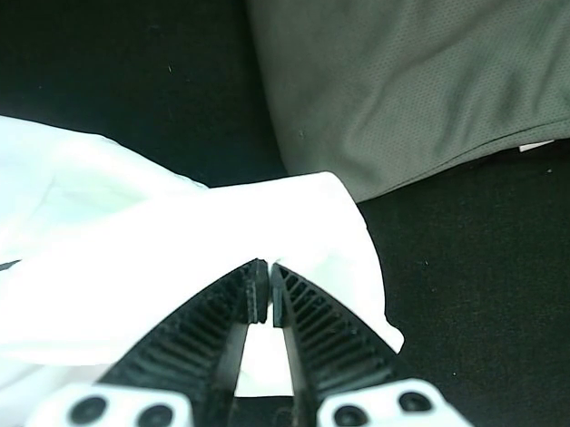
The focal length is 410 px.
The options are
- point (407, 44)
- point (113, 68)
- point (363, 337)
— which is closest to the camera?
point (363, 337)

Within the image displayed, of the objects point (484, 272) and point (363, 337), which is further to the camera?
point (484, 272)

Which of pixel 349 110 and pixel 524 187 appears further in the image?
pixel 524 187

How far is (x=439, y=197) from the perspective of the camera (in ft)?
0.622

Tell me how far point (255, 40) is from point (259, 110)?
29mm

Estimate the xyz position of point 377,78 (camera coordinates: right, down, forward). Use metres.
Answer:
(0.033, -0.049, 0.148)

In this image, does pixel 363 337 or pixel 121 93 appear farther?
pixel 121 93

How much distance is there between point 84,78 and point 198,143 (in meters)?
0.056

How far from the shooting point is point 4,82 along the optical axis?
18.5 centimetres

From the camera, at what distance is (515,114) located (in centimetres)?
15.5

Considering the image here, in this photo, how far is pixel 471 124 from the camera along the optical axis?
154 millimetres

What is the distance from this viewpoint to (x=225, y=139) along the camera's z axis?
0.186 metres

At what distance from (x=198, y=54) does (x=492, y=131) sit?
125mm

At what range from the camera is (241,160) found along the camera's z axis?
0.188 m

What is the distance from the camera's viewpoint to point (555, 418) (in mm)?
216

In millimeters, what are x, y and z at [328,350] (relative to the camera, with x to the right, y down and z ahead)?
(10, 31, 93)

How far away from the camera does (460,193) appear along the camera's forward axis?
0.189m

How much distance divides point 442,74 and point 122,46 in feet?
0.437

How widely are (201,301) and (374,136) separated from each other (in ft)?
0.286

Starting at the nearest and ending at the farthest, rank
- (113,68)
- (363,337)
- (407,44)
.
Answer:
1. (363,337)
2. (407,44)
3. (113,68)

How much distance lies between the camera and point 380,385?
0.273ft

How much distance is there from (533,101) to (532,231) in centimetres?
6.8

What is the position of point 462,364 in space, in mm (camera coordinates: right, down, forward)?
(91, 78, 210)
